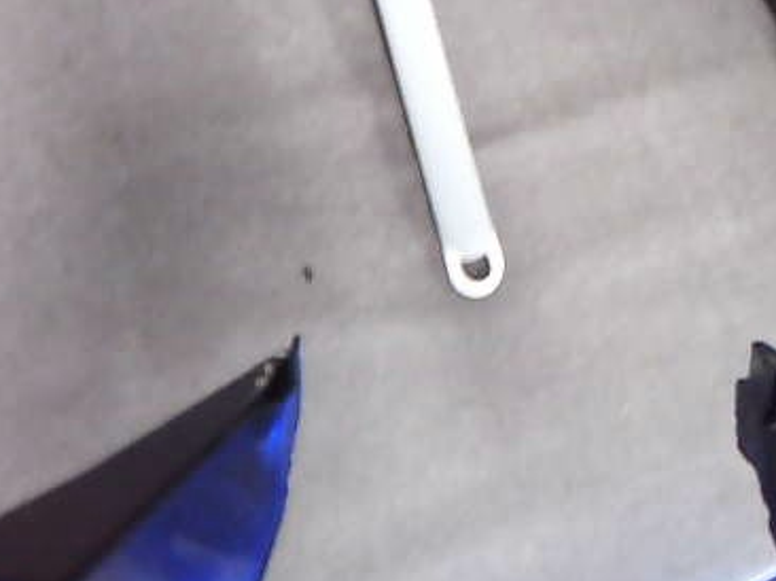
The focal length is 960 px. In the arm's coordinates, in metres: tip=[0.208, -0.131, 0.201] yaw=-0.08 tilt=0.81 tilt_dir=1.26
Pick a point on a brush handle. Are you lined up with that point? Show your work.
Brush handle: pixel (473, 257)
Going straight down, the gripper lands at: (384, 517)
Error right in the picture: about 0.025 m
Error up in the picture: about 0.086 m
Picture right, in the arm's axes = (cos(yaw), sin(yaw)) = (cos(-0.08), sin(-0.08)) = (0.997, -0.080)
Picture up, in the arm's axes = (-sin(yaw), cos(yaw)) = (0.080, 0.997)
Move = error right * picture right + error up * picture up = 0.025 * (0.997, -0.080) + 0.086 * (0.080, 0.997) = (0.032, 0.084) m
Target = tip + move = (0.208, -0.131) + (0.032, 0.084) = (0.240, -0.047) m
Distance to move = sqrt(0.032^2 + 0.084^2) = 0.090 m
Lined up (within 0.02 m)? 0.090 >= 0.02, so no
